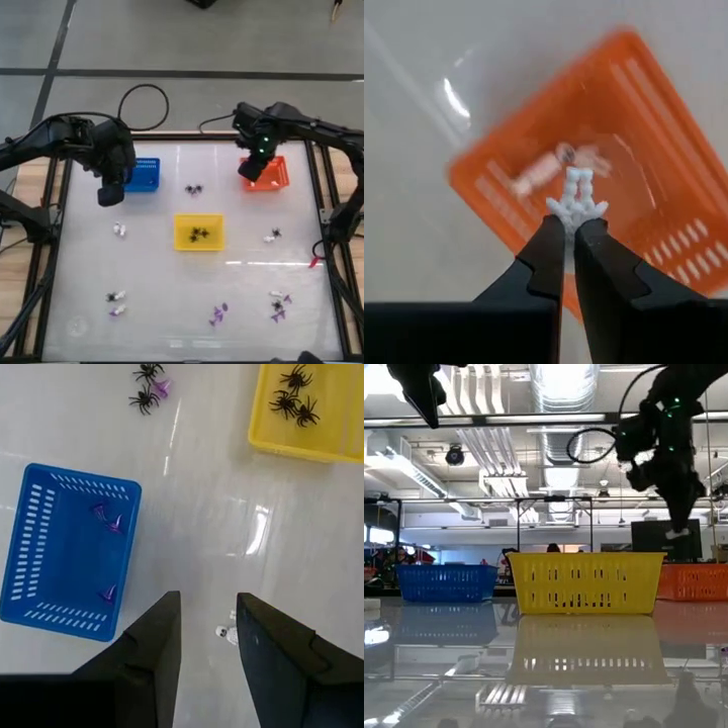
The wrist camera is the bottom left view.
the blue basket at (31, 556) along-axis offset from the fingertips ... 0.218 m
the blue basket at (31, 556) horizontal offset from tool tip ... 0.165 m to the left
